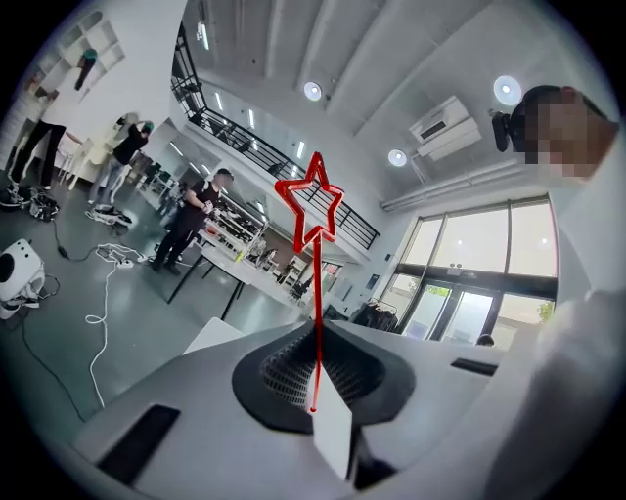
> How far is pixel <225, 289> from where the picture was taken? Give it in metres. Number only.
2.46
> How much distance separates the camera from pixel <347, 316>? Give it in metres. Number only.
3.64
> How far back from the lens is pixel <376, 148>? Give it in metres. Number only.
4.19
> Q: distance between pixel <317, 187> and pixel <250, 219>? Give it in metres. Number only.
2.17
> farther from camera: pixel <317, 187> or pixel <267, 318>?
pixel <317, 187>
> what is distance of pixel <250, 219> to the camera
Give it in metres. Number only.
3.80
